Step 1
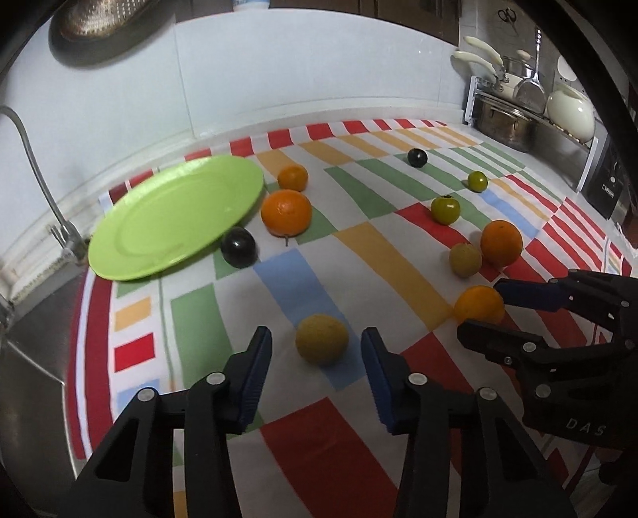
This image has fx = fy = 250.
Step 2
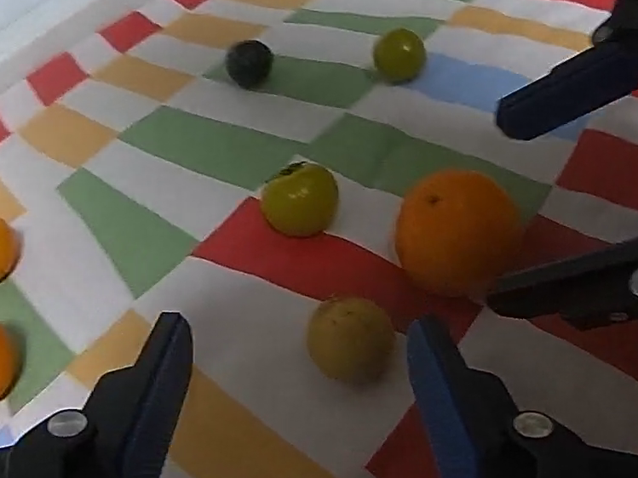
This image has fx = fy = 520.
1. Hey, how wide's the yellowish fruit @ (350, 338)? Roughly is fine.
around 1 inch
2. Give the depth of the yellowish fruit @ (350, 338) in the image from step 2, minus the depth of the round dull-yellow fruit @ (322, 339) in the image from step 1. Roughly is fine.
1 inch
